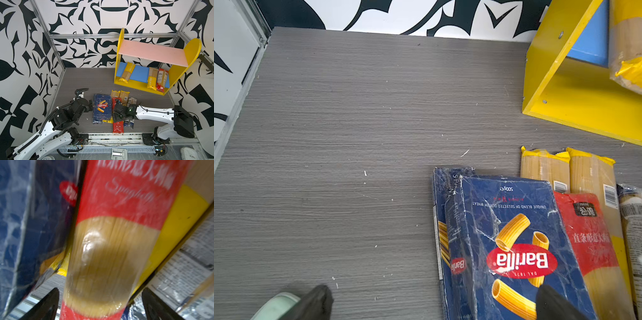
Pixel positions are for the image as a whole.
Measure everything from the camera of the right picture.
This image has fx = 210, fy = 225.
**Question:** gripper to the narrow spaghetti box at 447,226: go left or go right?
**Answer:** Right

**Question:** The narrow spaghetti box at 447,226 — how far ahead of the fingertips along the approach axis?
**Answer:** Roughly 16.4 centimeters

